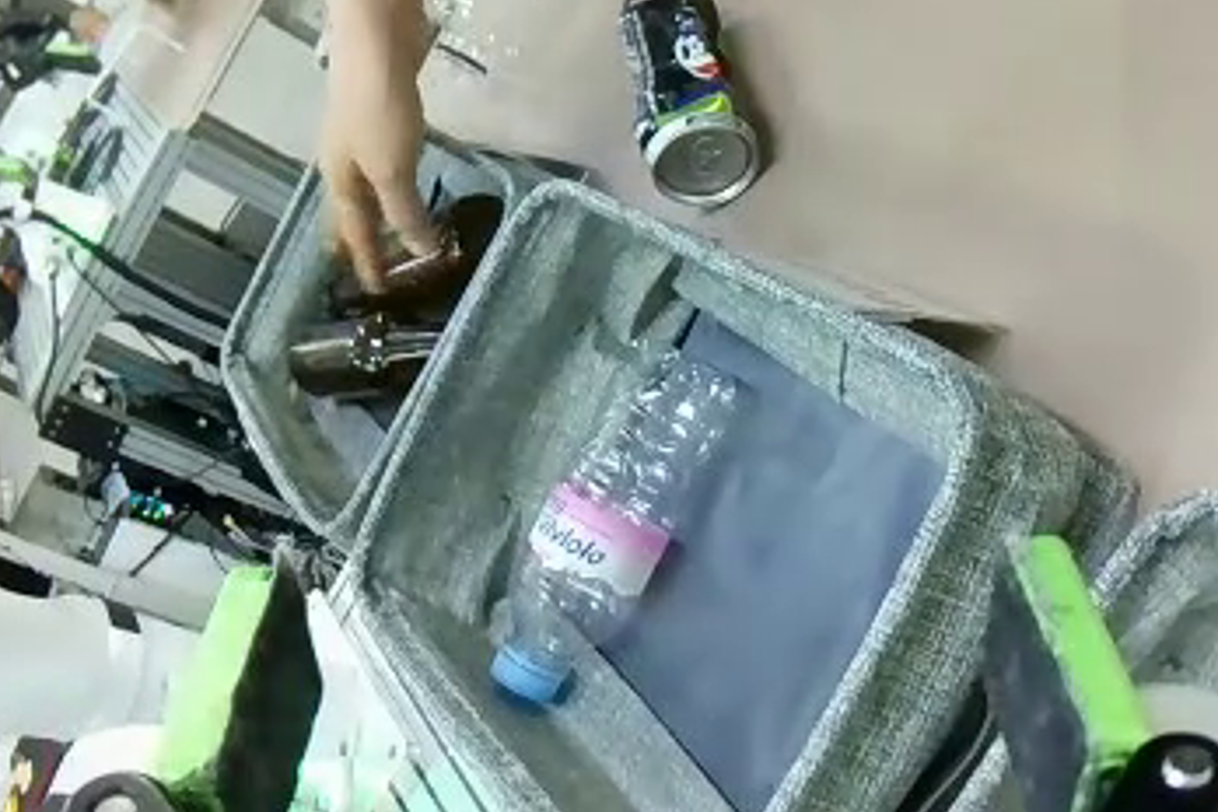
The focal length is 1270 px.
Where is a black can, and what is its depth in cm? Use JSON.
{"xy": [694, 85], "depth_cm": 63.7}
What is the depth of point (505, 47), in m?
0.918
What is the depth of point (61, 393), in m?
2.080
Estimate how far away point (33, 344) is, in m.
2.185
